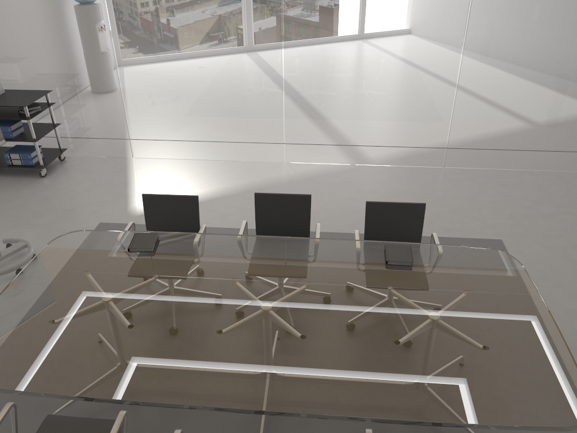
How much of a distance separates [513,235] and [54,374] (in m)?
3.94

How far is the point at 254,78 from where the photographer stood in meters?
5.53

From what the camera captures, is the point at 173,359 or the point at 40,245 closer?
the point at 173,359

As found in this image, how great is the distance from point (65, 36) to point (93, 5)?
50cm

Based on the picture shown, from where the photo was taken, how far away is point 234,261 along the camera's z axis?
3084mm

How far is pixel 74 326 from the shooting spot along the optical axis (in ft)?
8.55

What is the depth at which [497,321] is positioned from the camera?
2.61 m

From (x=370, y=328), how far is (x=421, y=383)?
0.39 metres

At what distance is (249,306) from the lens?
2727mm

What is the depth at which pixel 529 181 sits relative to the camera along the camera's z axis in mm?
5560

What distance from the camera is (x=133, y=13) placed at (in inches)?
208

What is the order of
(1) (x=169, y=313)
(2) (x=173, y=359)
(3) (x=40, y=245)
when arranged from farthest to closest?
(3) (x=40, y=245)
(1) (x=169, y=313)
(2) (x=173, y=359)

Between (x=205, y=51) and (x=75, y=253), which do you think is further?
(x=205, y=51)

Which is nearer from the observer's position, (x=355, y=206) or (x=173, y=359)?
(x=173, y=359)

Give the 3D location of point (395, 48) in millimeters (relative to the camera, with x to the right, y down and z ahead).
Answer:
(1125, -1757, 5237)

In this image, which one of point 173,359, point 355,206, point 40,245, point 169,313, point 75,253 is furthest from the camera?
point 355,206

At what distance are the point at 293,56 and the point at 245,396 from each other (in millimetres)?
4046

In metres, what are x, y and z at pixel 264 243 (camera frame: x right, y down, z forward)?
(-0.16, 0.18, 3.25)

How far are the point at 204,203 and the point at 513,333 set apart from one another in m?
3.41

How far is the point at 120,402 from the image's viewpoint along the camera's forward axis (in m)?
2.21

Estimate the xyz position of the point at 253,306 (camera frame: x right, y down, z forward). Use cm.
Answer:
(-19, 49, 273)

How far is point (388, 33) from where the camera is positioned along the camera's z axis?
203 inches

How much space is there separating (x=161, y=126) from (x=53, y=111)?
51.4 inches
